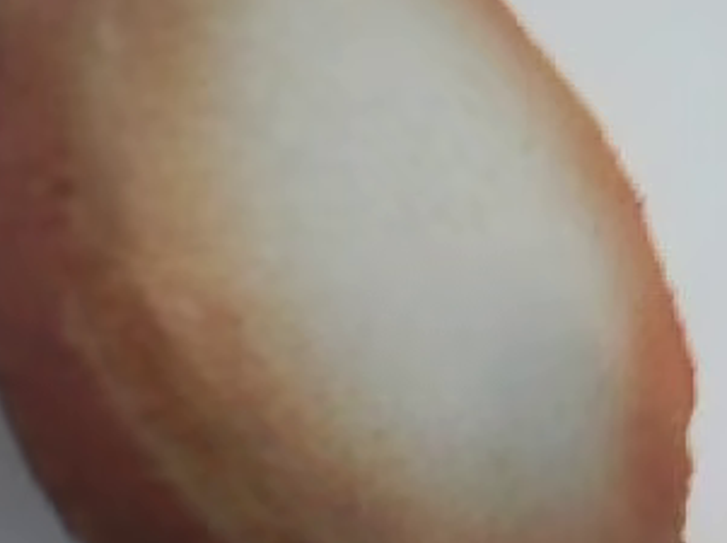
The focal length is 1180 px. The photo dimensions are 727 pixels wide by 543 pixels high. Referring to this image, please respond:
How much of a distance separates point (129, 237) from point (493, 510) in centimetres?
3.3

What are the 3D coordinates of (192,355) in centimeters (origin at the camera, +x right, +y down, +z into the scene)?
(-1.1, 0.5, 7.7)

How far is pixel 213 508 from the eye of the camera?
0.079 m

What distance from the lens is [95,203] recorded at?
7.7 centimetres

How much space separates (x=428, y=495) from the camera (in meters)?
0.084

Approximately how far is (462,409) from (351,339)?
0.41 inches

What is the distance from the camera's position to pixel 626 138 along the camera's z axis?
0.607ft

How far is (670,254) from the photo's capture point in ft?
0.636

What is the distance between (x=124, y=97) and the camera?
78mm

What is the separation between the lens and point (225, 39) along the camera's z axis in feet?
0.262

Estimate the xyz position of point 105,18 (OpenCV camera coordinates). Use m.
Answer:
(-0.016, -0.016, 0.079)

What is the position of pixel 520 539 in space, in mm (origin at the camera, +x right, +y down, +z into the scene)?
(12, 20, 88)

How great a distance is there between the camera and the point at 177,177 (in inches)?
3.05

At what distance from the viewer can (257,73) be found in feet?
0.264

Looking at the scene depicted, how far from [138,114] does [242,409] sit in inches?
0.78

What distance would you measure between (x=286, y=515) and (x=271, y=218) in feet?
0.065
